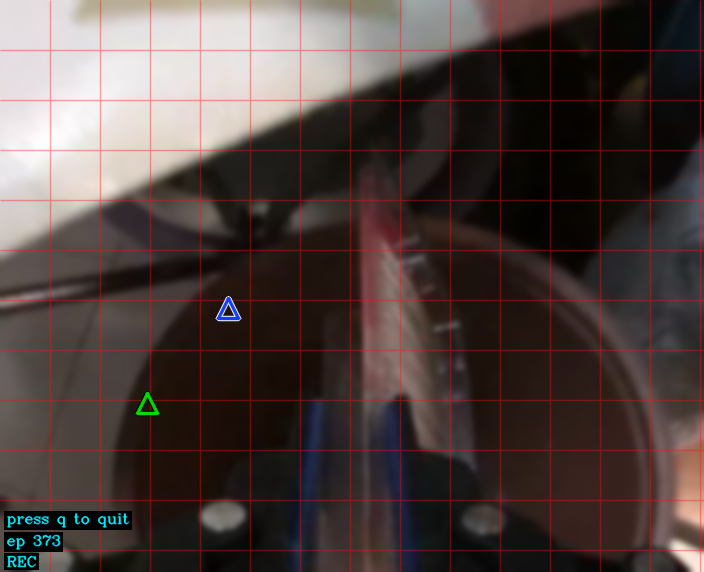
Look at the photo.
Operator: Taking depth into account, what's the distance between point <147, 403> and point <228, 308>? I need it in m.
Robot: Just about 0.061m.
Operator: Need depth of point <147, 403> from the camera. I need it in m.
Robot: Looks like 0.231m.
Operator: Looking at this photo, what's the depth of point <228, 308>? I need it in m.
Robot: It's about 0.265m away.
